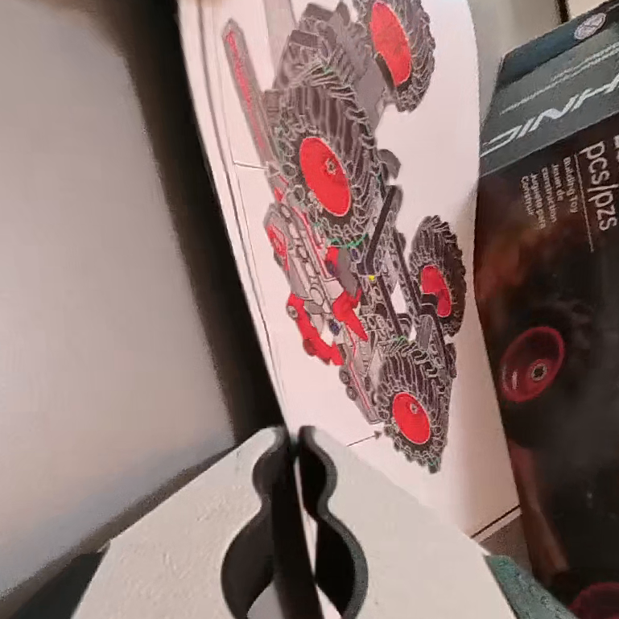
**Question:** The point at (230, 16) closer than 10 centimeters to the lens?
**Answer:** no

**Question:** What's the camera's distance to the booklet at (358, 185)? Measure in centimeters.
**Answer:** 19.8 centimeters

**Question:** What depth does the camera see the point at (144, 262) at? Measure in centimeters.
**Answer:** 14.5 centimeters

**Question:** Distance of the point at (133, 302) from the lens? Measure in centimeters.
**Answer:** 13.9 centimeters

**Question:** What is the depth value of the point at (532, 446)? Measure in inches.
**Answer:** 9.1 inches

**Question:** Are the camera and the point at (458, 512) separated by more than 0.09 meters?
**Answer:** yes

